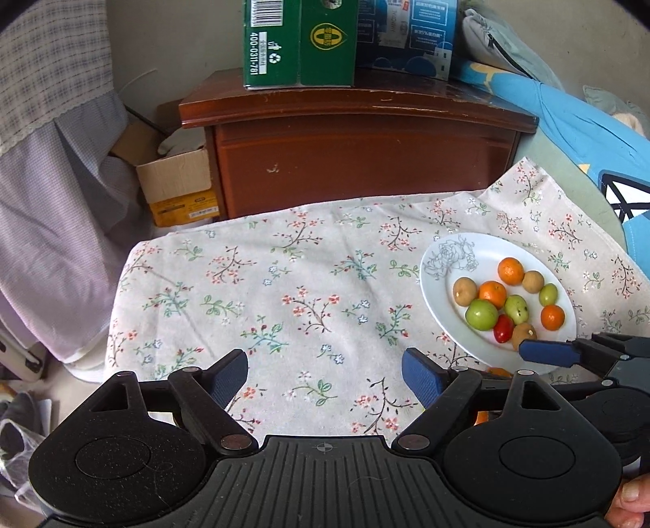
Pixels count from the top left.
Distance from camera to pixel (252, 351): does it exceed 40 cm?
No

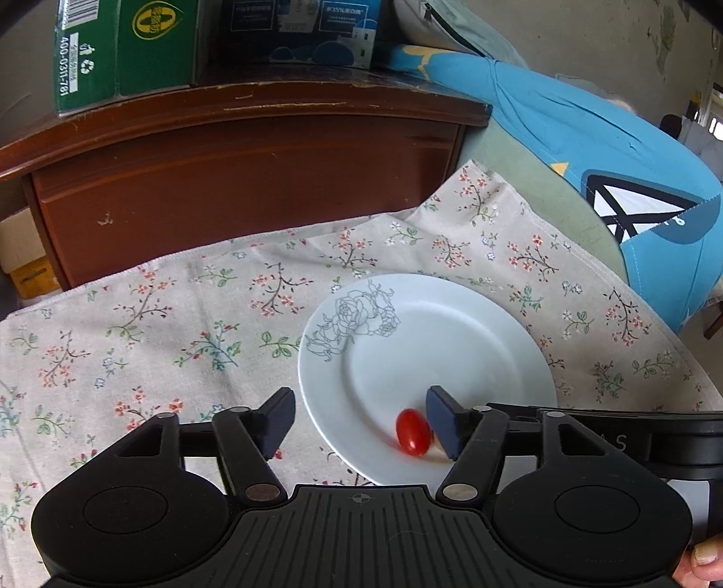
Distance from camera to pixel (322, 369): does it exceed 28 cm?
No

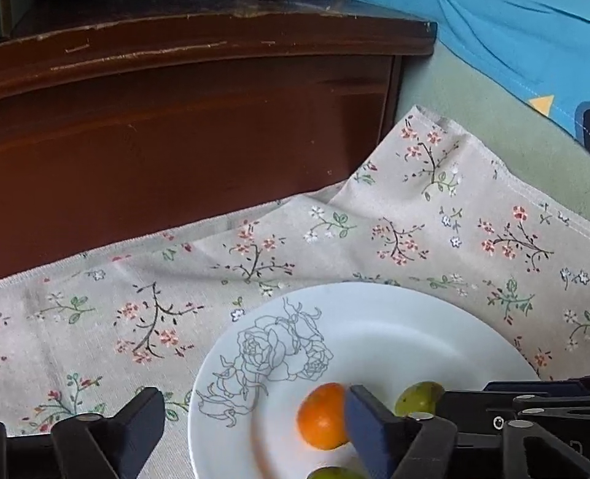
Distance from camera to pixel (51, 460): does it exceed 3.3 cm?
Yes

